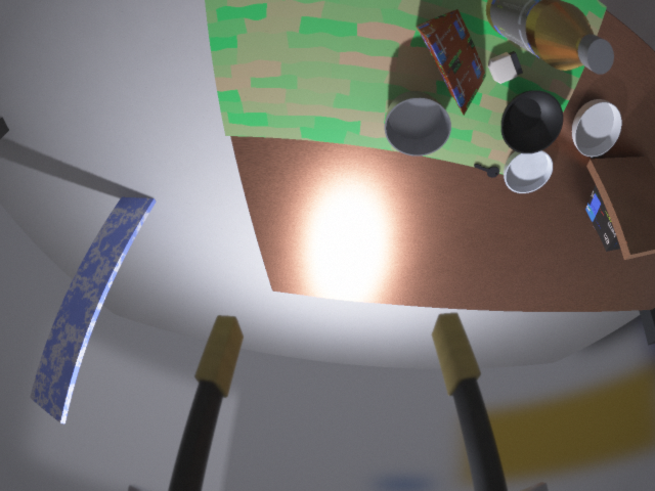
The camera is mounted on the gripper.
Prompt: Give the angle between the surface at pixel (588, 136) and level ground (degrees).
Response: 0

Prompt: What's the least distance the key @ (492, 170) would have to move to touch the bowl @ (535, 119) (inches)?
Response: 2.4

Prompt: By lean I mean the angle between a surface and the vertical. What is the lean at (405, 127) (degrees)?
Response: 90

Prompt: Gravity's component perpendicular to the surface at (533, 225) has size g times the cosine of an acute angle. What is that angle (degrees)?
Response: 0

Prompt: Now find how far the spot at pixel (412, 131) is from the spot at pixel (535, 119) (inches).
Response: 7.8

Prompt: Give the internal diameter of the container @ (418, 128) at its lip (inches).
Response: 3.4

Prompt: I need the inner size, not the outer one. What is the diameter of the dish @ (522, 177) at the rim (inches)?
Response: 3.5

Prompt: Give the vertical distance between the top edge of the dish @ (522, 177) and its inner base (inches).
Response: 0.5

